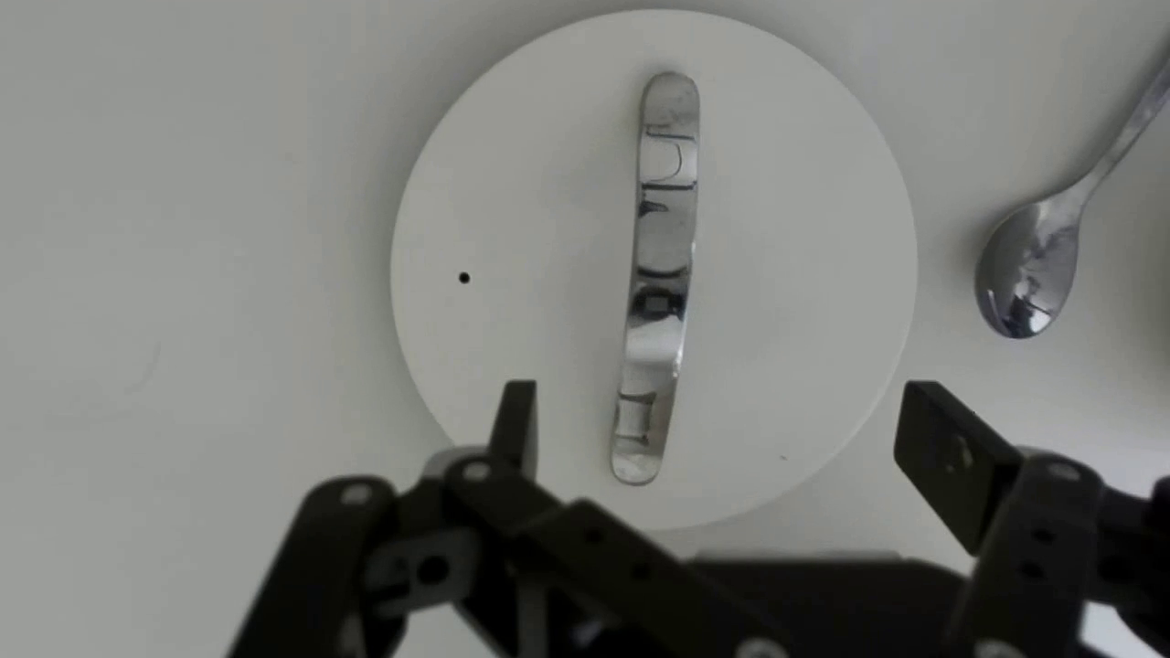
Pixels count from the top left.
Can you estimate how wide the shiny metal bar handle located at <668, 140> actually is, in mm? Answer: 21 mm
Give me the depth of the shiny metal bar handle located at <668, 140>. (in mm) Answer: 238 mm
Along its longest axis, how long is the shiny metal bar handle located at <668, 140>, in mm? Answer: 158 mm
